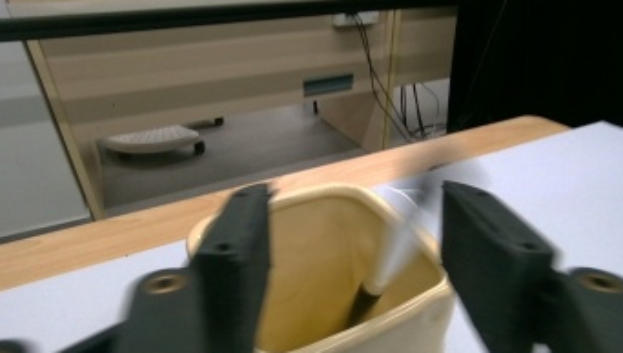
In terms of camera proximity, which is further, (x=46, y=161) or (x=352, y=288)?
(x=46, y=161)

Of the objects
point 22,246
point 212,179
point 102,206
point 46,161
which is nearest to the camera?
point 22,246

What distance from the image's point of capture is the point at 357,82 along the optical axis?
1.537 metres

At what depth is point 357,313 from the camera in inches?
8.15

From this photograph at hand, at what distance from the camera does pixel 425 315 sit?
0.120 meters

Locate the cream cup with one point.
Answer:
[332, 335]

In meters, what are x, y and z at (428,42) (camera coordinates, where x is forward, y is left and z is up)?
(1.564, -0.463, 0.527)

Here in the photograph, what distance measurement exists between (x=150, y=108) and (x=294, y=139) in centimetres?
82.1

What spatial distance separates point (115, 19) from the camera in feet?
2.772

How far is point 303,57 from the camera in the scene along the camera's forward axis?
1397 millimetres

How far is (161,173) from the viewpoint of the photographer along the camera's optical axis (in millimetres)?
1666

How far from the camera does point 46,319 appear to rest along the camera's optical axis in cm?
25.2

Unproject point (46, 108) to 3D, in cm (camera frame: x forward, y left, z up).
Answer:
(110.2, 73.6, 18.9)

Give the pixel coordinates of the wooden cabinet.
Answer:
[326,86]

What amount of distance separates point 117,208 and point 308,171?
1.215 meters

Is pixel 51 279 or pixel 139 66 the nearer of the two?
pixel 51 279

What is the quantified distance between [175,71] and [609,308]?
131.8 centimetres

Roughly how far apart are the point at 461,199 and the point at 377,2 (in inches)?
43.57

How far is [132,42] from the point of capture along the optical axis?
45.35 inches
